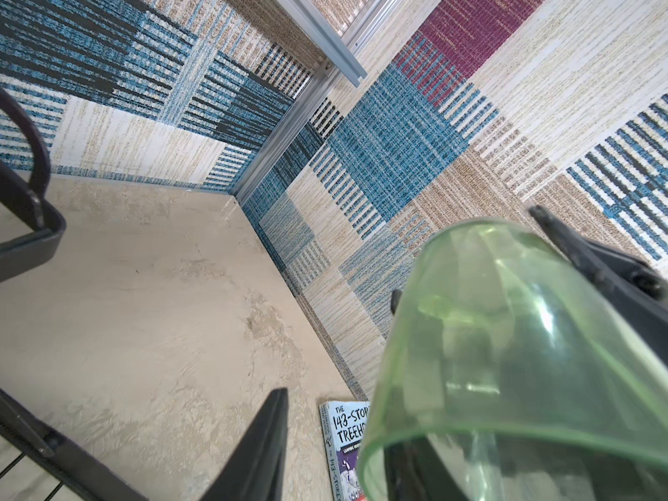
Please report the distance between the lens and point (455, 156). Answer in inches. 18.9 in.
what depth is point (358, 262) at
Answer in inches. 23.2 in.
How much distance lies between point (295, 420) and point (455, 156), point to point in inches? 18.7 in.
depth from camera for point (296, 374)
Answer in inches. 19.2 in.
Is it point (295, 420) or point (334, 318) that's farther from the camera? Point (334, 318).
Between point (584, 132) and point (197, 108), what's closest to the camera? Point (584, 132).
